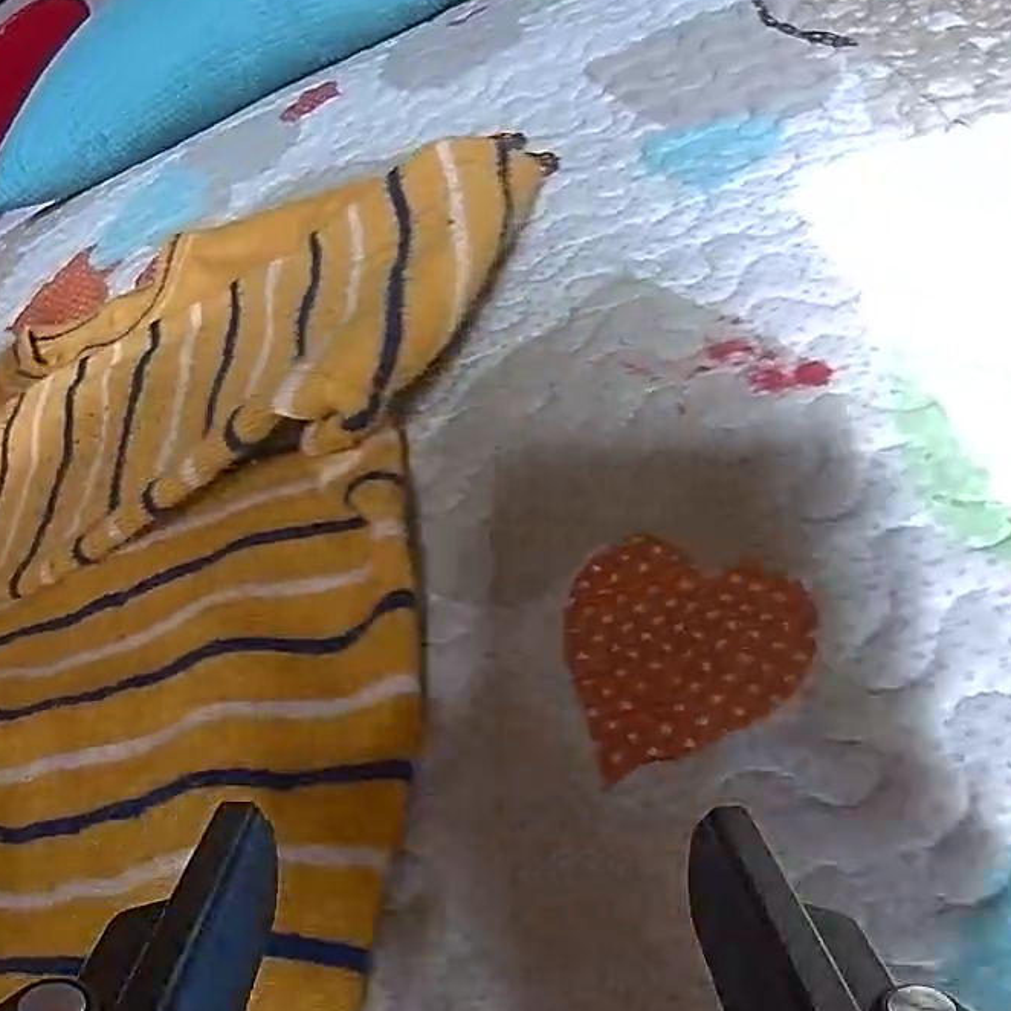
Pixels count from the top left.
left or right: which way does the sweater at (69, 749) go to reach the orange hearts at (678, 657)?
Right

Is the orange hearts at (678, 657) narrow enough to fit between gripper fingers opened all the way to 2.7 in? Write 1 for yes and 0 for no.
1

